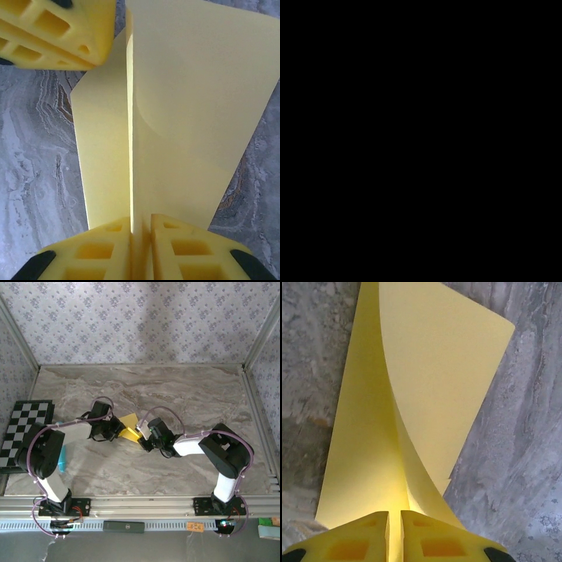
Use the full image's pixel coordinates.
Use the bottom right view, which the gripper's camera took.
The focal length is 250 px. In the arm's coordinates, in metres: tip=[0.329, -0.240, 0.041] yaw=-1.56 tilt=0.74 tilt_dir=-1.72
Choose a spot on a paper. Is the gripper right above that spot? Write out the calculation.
Paper: pixel (375, 420)
Spot straight below the gripper: (357, 489)
Offset right in the image ~ 0.011 m
Offset up in the image ~ 0.032 m
Image right, in the arm's axes = (cos(yaw), sin(yaw)) = (cos(-1.56), sin(-1.56)) = (0.011, -1.000)
Image up, in the arm's axes = (-sin(yaw), cos(yaw)) = (1.000, 0.011)
Move = offset right * image right + offset up * image up = 0.011 * (0.011, -1.000) + 0.032 * (1.000, 0.011) = (0.032, -0.011) m
Target = tip + move = (0.329, -0.240) + (0.032, -0.011) = (0.361, -0.251) m
Length of the move = sqrt(0.032**2 + (-0.011)**2) = 0.034 m
Lined up (within 0.02 m)? 0.034 >= 0.02, so no
